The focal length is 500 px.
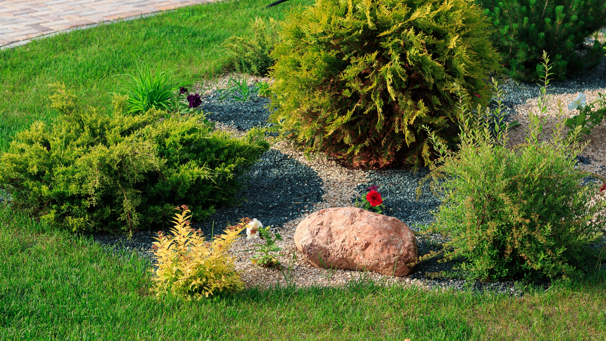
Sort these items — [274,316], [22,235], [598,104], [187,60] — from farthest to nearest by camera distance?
[187,60], [598,104], [22,235], [274,316]

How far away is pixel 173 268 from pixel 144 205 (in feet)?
3.36

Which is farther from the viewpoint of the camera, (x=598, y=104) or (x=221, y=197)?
(x=598, y=104)

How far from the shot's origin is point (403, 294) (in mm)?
3123

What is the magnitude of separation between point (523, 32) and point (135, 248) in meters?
5.54

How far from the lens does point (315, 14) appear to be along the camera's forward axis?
453 cm

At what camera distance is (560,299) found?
308 cm

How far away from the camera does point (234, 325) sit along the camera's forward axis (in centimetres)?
284

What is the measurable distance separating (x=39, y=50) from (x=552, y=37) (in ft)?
23.2

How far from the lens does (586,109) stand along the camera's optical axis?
512 cm

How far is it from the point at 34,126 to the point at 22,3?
23.7ft

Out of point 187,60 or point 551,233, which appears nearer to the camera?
point 551,233

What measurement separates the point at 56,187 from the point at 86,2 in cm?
771

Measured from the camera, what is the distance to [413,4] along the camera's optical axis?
4.42 meters

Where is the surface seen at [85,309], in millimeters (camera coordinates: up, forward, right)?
(-803, 2887, -1254)

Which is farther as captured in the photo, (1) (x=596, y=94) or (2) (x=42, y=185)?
(1) (x=596, y=94)

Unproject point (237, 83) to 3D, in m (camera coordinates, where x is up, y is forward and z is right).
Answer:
(1.10, 6.34, -0.83)

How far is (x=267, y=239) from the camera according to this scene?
3410mm

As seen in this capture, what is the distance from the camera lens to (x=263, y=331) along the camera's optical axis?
280 centimetres

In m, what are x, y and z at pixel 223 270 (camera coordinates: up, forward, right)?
(-0.61, 3.06, -0.48)

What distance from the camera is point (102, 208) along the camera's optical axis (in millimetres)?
3734

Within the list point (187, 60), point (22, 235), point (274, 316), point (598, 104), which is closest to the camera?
point (274, 316)

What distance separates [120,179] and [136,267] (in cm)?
75
